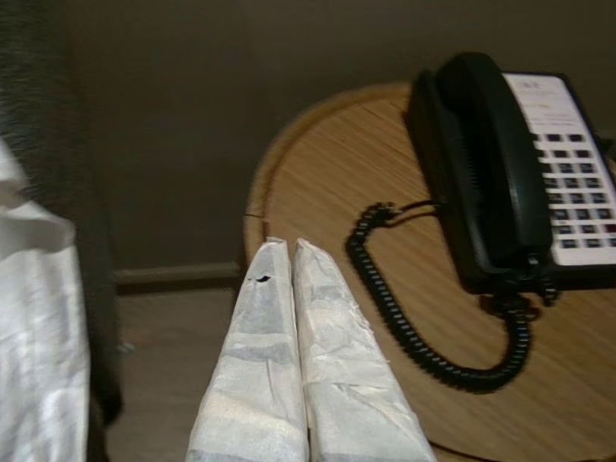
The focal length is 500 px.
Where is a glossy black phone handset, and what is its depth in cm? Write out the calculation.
Position in the image: (477, 157)
Endpoints: (411, 358), (521, 111)
Span in the image = sqrt((521 - 411)^2 + (358 - 111)^2) = 270 px
True span ≈ 21.1 cm
Depth = focal length * true span / span in the image = 500 * 21.1 / 270 = 39.1 cm
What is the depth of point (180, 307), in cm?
98.2
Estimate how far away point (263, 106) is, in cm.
64.1
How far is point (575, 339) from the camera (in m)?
0.387
